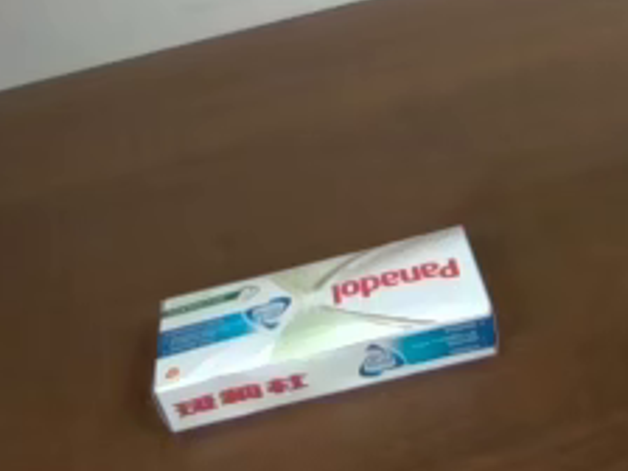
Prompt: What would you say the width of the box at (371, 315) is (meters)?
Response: around 0.048 m

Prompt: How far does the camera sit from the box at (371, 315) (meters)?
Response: around 0.326 m

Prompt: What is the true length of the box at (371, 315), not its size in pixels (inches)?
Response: around 4.8 in

